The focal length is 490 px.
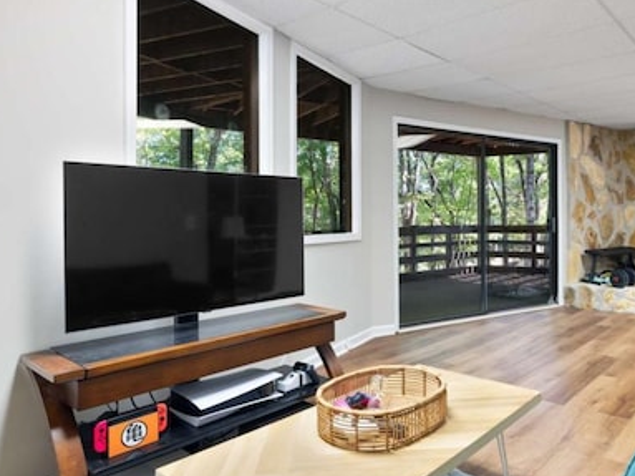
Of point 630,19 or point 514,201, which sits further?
point 514,201

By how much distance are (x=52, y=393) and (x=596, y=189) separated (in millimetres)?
6017

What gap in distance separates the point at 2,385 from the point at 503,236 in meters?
4.59

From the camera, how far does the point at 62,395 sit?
1.88 m

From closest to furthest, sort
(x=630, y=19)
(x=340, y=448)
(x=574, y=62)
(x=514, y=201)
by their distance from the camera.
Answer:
(x=340, y=448), (x=630, y=19), (x=574, y=62), (x=514, y=201)

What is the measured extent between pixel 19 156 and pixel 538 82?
12.0 feet

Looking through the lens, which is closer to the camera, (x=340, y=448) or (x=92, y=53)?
(x=340, y=448)

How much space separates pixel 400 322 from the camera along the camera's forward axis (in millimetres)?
4629

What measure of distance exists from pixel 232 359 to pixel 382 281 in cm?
240

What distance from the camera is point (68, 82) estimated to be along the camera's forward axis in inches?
83.4

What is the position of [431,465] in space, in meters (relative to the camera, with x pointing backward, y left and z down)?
(-1.37, -0.33, 0.64)

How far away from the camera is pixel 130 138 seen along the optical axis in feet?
7.66

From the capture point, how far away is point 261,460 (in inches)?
58.9

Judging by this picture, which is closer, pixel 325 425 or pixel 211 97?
pixel 325 425

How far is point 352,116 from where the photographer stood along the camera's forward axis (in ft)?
13.4

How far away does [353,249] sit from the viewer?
4.07 meters

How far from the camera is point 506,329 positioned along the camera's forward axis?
4528 millimetres

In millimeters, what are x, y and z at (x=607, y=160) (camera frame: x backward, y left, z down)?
(-5897, -3881, -1040)

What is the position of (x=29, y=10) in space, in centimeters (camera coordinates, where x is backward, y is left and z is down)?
(-199, 105, -86)

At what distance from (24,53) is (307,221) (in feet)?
6.56

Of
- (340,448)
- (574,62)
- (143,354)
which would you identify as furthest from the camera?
(574,62)

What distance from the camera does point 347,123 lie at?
407cm

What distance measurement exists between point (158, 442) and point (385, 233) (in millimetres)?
2830
